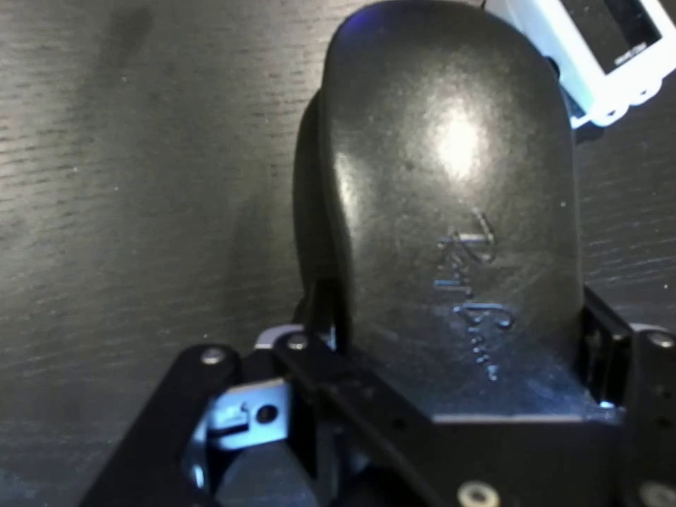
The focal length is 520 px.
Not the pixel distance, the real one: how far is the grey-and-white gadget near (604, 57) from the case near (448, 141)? ~5.5 centimeters
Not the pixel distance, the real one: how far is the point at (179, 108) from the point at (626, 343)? ~14.9 centimeters
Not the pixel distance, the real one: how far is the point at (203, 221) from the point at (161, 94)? ~4.4 centimeters
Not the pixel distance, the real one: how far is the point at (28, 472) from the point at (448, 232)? ~15.1 centimeters
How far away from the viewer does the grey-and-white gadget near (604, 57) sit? ~14.9 centimeters
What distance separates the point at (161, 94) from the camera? ~17.2 centimeters
